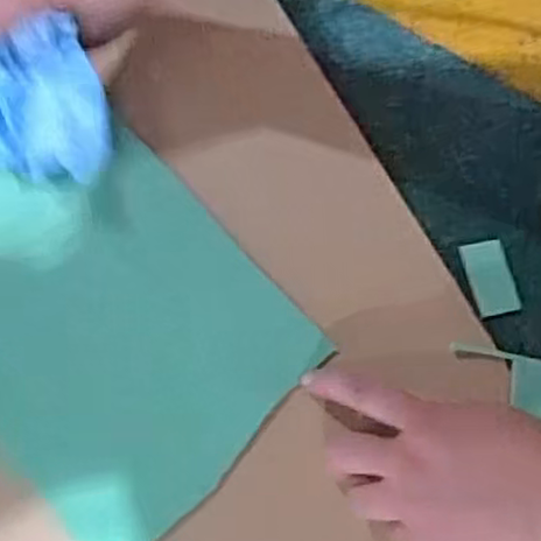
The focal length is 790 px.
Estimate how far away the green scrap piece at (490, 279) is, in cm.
46.2
